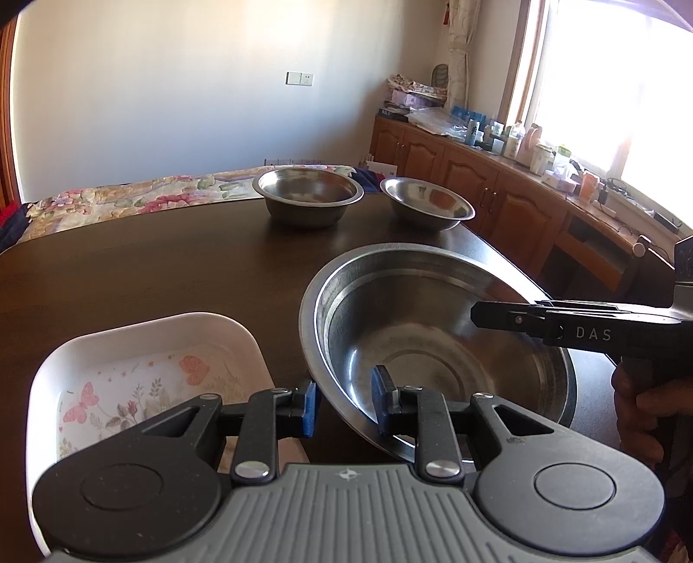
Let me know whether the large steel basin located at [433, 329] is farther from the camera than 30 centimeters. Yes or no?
no
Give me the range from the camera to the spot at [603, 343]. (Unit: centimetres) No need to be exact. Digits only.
13
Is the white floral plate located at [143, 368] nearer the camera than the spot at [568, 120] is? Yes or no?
yes
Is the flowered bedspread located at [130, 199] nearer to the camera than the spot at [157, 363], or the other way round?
spot at [157, 363]
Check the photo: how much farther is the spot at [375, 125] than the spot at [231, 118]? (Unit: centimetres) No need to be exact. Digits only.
38
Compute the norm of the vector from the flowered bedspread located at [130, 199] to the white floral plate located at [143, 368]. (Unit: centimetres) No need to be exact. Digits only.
108
